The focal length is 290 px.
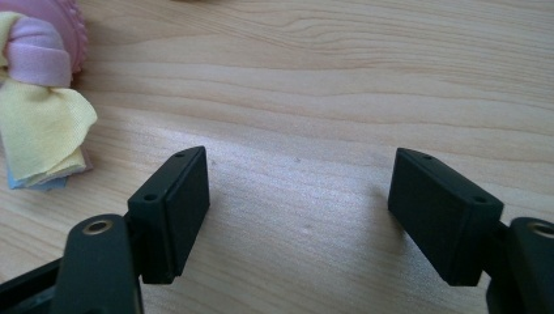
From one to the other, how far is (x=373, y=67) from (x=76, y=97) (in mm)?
124

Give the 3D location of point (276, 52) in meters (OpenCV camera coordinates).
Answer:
(0.000, -0.052, 0.141)

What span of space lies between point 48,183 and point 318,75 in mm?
117

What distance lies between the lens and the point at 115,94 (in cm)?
12.8

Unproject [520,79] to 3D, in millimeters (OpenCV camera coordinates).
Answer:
(116, -37, 133)

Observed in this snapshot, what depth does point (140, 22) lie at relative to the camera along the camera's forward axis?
15.2cm

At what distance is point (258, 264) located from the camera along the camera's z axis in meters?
0.094

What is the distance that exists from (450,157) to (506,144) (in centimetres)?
2.6

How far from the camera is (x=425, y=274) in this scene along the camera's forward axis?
92 millimetres

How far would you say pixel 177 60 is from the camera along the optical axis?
138 millimetres

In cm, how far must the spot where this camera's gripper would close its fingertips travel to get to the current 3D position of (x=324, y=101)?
3.6

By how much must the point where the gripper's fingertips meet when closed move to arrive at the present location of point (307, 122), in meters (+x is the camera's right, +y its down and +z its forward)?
(0.004, -0.021, 0.009)

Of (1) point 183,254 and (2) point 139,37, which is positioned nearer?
(1) point 183,254

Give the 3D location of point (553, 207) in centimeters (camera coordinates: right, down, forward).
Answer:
(10.1, 1.8, 10.3)

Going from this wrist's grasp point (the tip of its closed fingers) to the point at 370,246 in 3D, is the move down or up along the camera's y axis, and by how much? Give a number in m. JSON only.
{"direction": "down", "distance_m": 0.024}

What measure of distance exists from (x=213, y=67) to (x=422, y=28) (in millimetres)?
112

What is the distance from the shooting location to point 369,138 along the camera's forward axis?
117mm

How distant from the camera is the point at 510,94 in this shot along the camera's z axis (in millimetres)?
129

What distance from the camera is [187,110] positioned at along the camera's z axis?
0.124 m

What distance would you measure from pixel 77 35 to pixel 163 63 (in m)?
0.035

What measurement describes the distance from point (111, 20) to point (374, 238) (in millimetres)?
169

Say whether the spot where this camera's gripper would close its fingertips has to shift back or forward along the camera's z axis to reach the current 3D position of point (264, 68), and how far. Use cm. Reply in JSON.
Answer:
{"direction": "forward", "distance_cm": 2.3}

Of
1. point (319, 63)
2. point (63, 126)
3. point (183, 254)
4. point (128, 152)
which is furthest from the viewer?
point (319, 63)

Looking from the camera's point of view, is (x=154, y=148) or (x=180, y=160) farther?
(x=154, y=148)

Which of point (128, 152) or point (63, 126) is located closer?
point (63, 126)

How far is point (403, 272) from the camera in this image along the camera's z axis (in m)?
0.092

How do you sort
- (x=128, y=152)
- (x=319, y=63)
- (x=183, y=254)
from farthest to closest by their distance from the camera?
(x=319, y=63)
(x=128, y=152)
(x=183, y=254)
